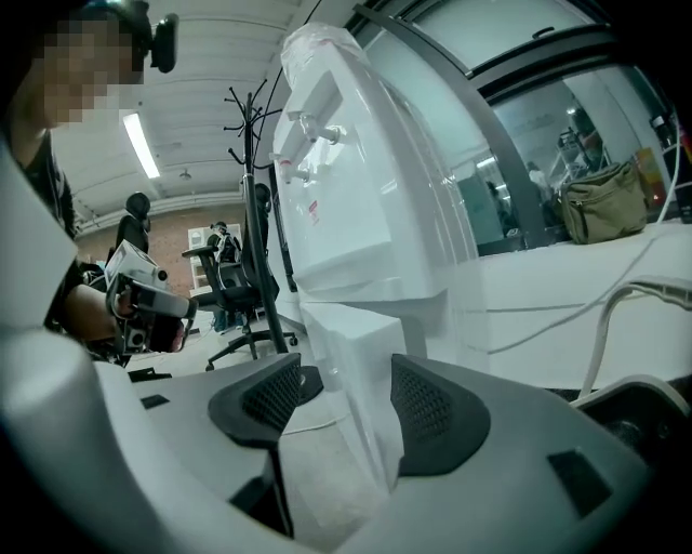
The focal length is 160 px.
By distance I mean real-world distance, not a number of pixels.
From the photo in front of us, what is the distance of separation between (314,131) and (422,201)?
7.37 inches

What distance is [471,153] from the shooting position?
0.471 meters

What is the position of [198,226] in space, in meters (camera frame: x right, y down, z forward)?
(-2.967, -0.994, 2.576)

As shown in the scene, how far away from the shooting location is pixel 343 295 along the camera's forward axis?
0.718 feet

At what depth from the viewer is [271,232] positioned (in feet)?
8.100

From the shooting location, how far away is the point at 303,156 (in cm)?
29.8

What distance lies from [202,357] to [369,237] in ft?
5.860

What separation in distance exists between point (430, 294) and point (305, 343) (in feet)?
3.934

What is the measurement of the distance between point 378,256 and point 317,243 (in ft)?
0.591

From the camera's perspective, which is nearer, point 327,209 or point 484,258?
point 327,209

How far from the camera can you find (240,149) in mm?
2092

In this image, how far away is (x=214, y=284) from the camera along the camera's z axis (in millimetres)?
835

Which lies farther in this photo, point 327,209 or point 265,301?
point 265,301

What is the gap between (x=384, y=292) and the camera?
16.2 cm

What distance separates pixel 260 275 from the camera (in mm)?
634

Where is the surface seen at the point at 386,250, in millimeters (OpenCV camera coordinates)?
(39, -24, 148)

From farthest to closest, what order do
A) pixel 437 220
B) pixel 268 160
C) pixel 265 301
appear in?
pixel 268 160, pixel 265 301, pixel 437 220
